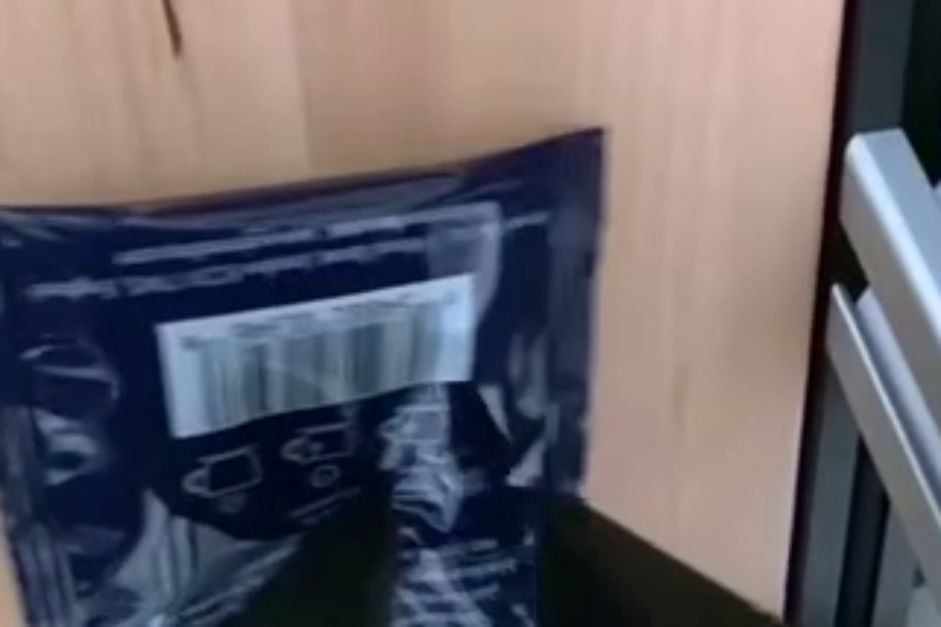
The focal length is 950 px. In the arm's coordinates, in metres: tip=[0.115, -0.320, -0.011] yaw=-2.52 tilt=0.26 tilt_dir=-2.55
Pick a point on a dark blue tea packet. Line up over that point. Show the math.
Dark blue tea packet: pixel (282, 440)
Spot straight below the gripper: (464, 543)
Offset right in the image ≈ -0.022 m
Offset up in the image ≈ 0.021 m
Image right, in the arm's axes = (cos(yaw), sin(yaw)) = (cos(-2.52), sin(-2.52)) = (-0.813, -0.582)
Image up, in the arm's axes = (-sin(yaw), cos(yaw)) = (0.582, -0.813)
Move = offset right * image right + offset up * image up = -0.022 * (-0.813, -0.582) + 0.021 * (0.582, -0.813) = (0.030, -0.004) m
Goal = tip + move = (0.115, -0.320) + (0.030, -0.004) = (0.145, -0.324) m
Distance to move = sqrt(0.030^2 + (-0.004)^2) = 0.030 m
Lined up already (within 0.02 m)? 0.030 >= 0.02, so no
